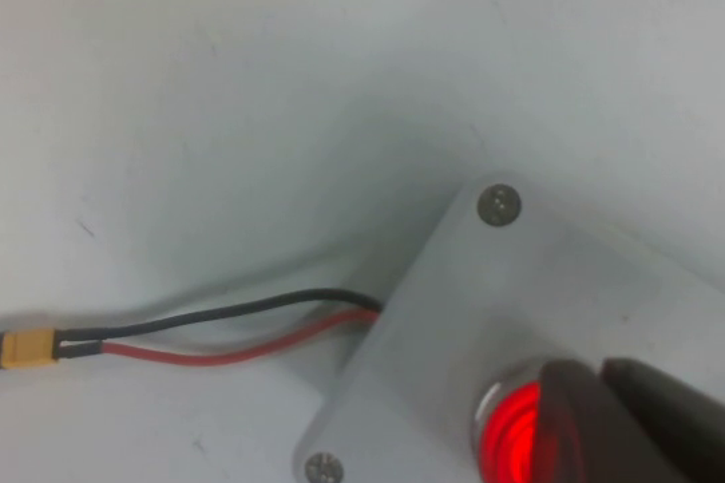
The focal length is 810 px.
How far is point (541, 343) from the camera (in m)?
0.142
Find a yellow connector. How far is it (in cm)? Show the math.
Position in the image: (27, 348)
Endpoints: (2, 350), (52, 346)
Size in the image = √((52 − 2)² + (350 − 346)²) = 50 px
Real size ≈ 1.5 cm
Distance from the camera = focal length × real size / size in the image = 810 × 1.5 / 50 = 24.3 cm
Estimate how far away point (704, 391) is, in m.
0.137
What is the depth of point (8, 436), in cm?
24.3
